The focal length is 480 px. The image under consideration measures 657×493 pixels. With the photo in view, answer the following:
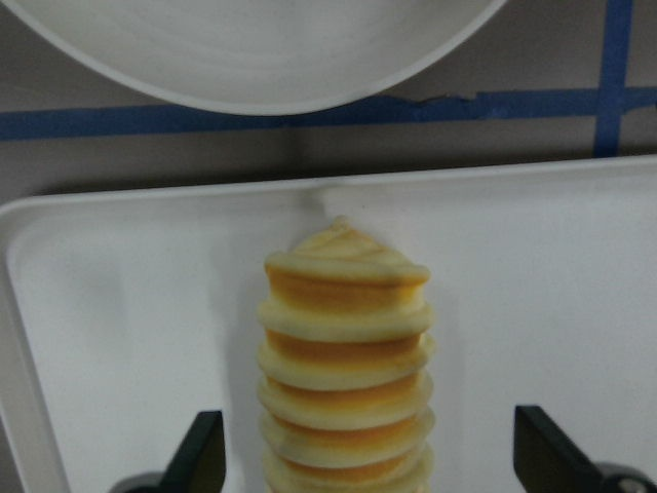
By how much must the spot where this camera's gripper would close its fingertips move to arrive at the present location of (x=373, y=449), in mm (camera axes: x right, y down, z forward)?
(3, 12, 4)

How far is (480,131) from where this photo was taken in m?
0.180

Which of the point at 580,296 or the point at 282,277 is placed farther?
the point at 580,296

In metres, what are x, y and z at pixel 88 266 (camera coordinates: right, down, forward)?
(-0.094, 0.008, 0.185)

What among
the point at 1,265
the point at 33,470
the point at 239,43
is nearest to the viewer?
the point at 239,43

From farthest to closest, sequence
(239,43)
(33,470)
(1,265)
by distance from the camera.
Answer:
(33,470) → (1,265) → (239,43)

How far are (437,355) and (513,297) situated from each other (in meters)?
0.040

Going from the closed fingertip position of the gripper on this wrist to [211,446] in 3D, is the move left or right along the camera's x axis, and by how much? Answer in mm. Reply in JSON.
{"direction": "left", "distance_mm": 44}

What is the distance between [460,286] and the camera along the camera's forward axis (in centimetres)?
19.6

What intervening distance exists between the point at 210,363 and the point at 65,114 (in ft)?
0.362

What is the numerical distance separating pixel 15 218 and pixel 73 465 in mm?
115

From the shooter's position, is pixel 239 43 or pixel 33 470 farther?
pixel 33 470

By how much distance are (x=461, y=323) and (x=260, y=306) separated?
0.087 meters

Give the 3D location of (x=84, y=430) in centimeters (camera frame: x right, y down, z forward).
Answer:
(-10.7, 8.0, 20.7)

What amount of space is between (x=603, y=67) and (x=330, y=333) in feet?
0.458

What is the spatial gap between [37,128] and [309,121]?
9.8cm

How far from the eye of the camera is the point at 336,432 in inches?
6.46

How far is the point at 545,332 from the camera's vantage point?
0.205 meters

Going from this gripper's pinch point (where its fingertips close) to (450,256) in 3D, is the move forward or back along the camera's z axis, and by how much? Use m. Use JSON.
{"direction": "forward", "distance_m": 0.032}

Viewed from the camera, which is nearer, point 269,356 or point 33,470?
point 269,356

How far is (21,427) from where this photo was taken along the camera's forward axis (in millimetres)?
197

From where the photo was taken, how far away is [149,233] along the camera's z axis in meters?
0.183

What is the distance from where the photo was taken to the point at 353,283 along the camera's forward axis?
0.153 metres

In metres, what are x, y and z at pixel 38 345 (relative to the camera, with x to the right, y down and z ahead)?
(-0.119, 0.040, 0.194)

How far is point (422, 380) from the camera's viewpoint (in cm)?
17.3

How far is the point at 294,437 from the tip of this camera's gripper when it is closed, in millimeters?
28

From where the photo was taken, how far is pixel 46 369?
19.7 cm
